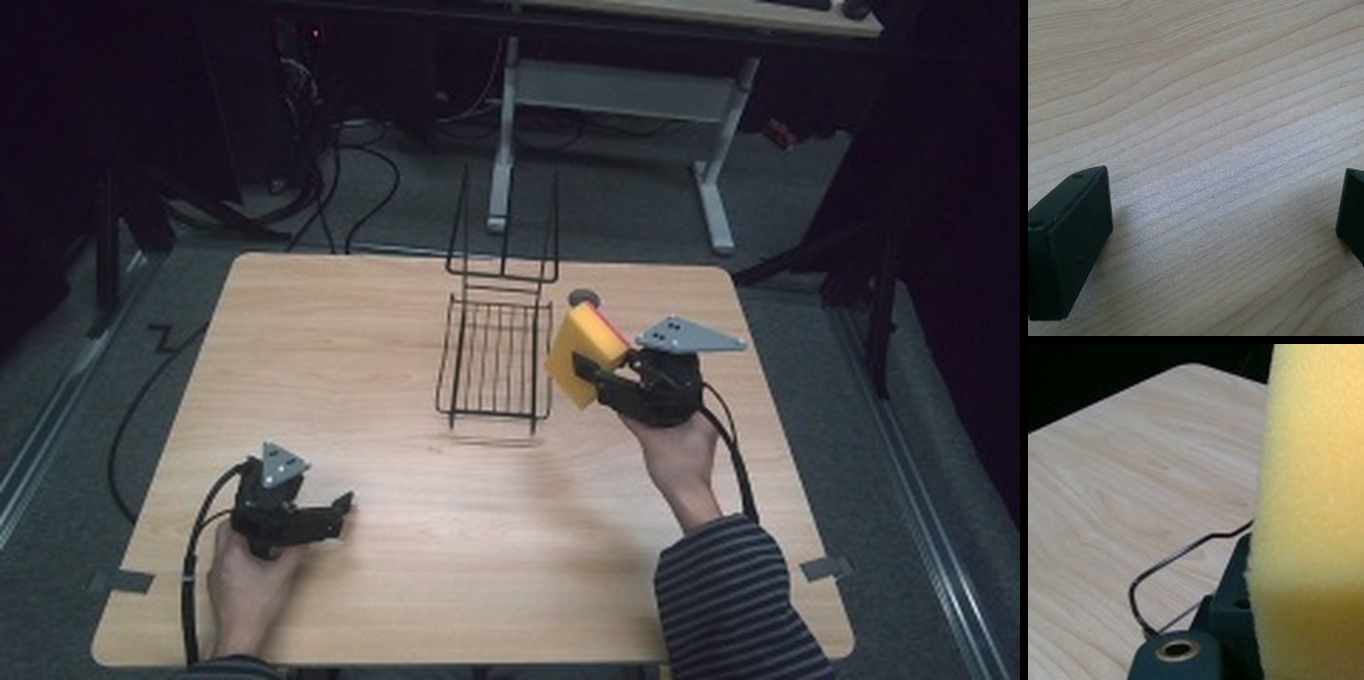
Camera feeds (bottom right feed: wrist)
From this vantage point, how far off is the surface at (1128, 430) in metres? Roughly is fine. Format: JSON
=> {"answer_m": 0.56}
Tell me the distance from the viewpoint to the surface at (1178, 453). Measure in metres. Roughly is fine. Format: JSON
=> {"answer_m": 0.51}
Could you tell me how far apart the surface at (1178, 453) and the surface at (1055, 631) really are in metres? Roughly is fine. Format: JSON
=> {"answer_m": 0.21}
Distance between the surface at (1128, 430) and the surface at (1036, 494) please
Measure in metres. Roughly is fine. Format: JSON
=> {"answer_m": 0.12}
Along the viewing direction, how far away is the surface at (1036, 494) in metres? Roughly is fine. Format: JSON
=> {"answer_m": 0.50}
Depth to the surface at (1156, 626), please. Measure in metres. Roughly is fine. Format: JSON
=> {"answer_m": 0.34}
What's the depth of the surface at (1105, 678) in this frame in metres? Roughly is fine. Format: JSON
=> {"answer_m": 0.32}
